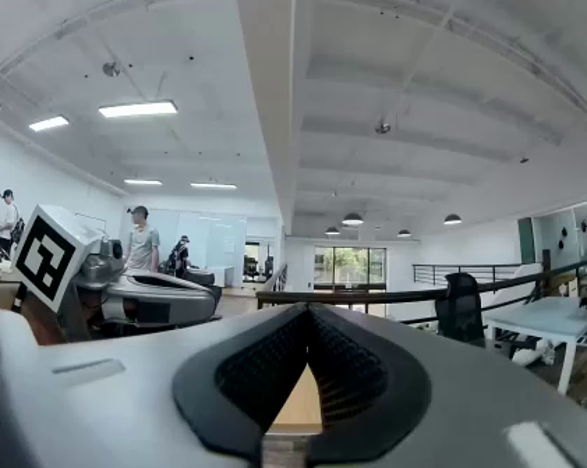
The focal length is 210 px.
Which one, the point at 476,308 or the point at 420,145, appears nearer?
the point at 476,308

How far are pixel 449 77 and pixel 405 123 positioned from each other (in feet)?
4.32

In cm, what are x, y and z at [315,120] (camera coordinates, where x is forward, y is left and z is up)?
(352.0, -38.7, 208.6)

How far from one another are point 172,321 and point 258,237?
6137mm

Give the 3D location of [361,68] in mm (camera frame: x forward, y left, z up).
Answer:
(2175, -868, 2155)

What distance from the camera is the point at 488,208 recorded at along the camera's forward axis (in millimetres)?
4591

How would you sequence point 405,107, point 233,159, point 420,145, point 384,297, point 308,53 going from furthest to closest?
point 233,159 > point 420,145 > point 405,107 > point 308,53 > point 384,297

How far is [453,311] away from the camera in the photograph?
120.9 centimetres

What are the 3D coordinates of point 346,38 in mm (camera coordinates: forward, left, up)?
(1762, -567, 2228)

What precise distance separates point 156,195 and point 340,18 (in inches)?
257.33

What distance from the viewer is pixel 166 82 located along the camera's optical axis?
2.56 meters

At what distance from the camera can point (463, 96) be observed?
86.49 inches

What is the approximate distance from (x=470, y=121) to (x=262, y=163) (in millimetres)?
4863

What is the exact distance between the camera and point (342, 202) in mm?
6581

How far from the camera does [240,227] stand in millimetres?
6060

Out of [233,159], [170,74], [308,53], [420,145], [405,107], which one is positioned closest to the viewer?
[308,53]

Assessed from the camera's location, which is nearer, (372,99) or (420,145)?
(372,99)

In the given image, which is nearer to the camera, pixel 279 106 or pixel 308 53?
pixel 279 106

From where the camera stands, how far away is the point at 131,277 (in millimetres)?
192

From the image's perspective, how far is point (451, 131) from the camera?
3195 mm

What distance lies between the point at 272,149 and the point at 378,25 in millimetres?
1856

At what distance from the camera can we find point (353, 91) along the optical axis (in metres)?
2.66

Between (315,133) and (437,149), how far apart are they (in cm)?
273.1
